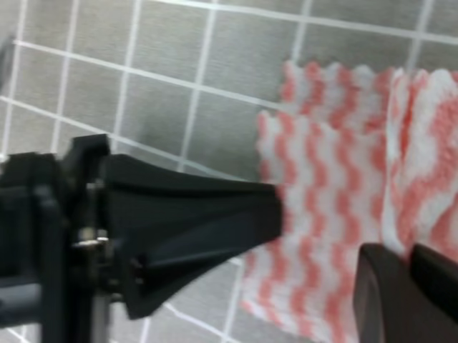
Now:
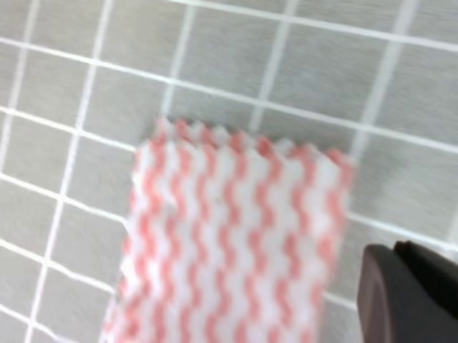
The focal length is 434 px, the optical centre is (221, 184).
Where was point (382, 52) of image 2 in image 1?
out of view
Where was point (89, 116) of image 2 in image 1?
[208, 67]
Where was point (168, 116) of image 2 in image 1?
[298, 61]
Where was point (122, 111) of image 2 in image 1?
[245, 59]
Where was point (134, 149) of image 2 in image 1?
[257, 101]
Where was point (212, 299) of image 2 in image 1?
[350, 269]
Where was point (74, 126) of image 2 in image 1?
[193, 80]
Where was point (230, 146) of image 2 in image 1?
[377, 90]
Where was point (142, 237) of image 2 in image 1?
hidden
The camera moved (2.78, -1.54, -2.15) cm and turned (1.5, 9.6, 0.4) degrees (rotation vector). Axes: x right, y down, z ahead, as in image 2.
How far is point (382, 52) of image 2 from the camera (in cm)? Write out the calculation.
Match in image 1: out of view, so can't triangulate
Estimated depth ≈ 18.4 cm
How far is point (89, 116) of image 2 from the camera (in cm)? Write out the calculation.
Match in image 1: (208, 67)
Lens distortion: small
With the camera's turn undone = (208, 67) rotated by (-1.5, -9.6, -0.4) degrees = (134, 77)
Shift in x = 134 - 89 = 45 px
Pixels from centre = 134 - 221 = -87 px
Depth = (focal length · move right - pixels from centre · move ahead) / shift = (434 · 2.78 - (-87) · (-2.15)) / 45 = (1206.52 - 187.05) / 45 = 1019.47 / 45 = 22.7 cm
